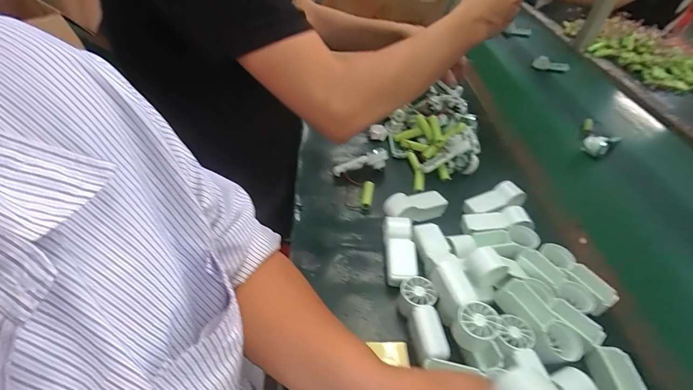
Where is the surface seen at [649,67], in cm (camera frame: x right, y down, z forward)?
(88.3, -37.3, 102.6)

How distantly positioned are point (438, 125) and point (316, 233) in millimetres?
292

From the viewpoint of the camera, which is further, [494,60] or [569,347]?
[494,60]

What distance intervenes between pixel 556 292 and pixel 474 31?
1.363 feet

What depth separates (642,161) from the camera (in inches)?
26.54

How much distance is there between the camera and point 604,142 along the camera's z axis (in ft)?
2.266

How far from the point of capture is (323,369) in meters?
0.258

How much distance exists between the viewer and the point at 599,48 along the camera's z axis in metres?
1.169

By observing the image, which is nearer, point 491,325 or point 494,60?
point 491,325

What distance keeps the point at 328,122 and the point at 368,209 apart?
6.56 inches

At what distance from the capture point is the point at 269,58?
40.1cm

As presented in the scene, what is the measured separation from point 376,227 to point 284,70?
244mm

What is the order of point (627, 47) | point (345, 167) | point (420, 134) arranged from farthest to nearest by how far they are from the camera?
point (627, 47) → point (420, 134) → point (345, 167)

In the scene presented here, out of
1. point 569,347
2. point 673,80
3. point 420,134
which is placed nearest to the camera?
point 569,347

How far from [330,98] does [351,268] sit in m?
0.213

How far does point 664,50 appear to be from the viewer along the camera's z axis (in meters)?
1.107

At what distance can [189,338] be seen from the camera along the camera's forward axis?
262mm

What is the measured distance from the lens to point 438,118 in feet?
2.006

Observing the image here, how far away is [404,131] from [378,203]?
171mm

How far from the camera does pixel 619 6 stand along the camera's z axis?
4.765ft

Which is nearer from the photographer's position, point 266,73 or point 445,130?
point 266,73

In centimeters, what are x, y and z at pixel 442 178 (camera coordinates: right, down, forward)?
(16.1, -2.8, 59.1)

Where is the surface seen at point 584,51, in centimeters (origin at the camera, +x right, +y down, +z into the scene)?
(78.7, -47.3, 116.5)
